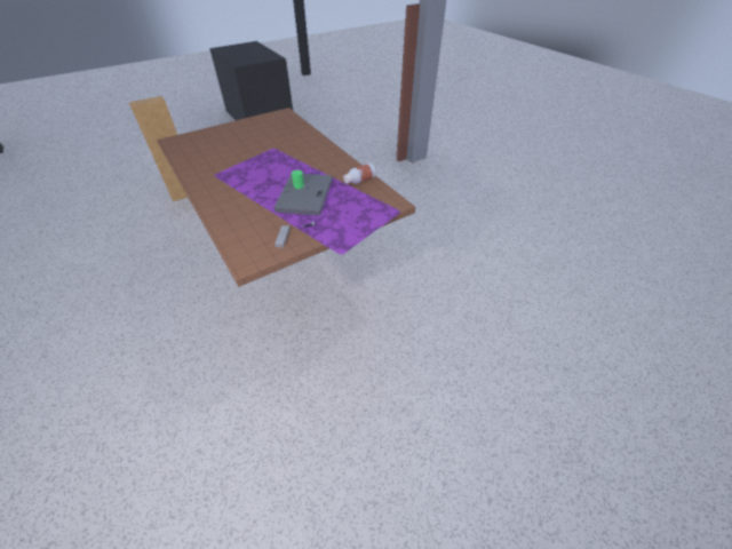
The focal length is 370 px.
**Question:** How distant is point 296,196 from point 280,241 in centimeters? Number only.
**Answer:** 22.8

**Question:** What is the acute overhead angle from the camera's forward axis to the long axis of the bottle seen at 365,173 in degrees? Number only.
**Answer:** 55

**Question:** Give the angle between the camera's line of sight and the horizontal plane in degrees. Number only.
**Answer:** 46

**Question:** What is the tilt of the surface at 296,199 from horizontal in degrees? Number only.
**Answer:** 0

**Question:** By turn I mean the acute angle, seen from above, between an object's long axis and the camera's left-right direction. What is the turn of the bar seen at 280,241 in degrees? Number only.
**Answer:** 85

